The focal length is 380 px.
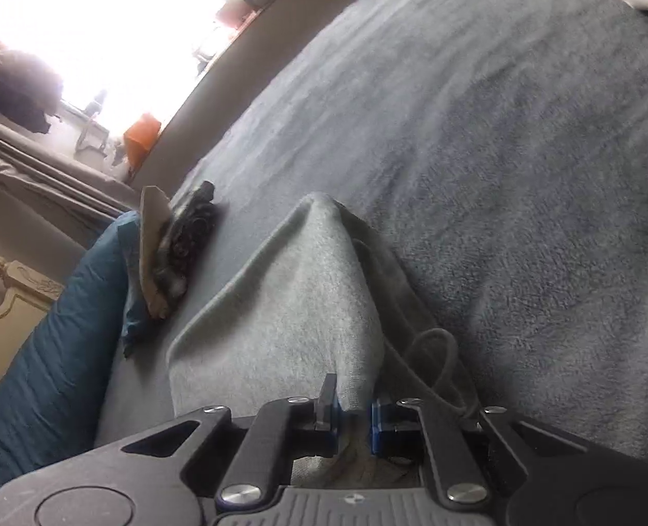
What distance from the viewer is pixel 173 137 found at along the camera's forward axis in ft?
5.368

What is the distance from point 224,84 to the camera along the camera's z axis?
4.895 ft

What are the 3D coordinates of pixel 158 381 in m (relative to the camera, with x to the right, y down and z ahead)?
(-0.259, 0.178, 0.542)

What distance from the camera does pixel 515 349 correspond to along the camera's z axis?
181mm

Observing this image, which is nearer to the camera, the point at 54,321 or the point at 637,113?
the point at 637,113

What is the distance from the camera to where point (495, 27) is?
0.320m

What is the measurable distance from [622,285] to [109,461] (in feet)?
0.684

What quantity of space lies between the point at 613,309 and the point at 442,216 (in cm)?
13.9

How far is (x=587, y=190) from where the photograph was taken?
0.600 ft

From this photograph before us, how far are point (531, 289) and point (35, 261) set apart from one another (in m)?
1.909

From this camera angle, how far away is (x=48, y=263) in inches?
58.11

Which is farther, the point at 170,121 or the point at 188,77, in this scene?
the point at 188,77

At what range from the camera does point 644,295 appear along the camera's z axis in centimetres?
13.6

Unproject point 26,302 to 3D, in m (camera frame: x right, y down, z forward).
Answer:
(-1.286, 0.135, 1.298)

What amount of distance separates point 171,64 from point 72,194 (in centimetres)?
98.4

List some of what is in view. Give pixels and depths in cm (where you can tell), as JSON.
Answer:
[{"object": "teal duvet", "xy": [48, 350], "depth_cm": 83.8}, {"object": "garment", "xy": [296, 309]}, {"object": "drawcord", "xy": [436, 350]}]

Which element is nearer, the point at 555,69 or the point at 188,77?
the point at 555,69

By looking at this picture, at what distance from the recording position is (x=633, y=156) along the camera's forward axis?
165 mm
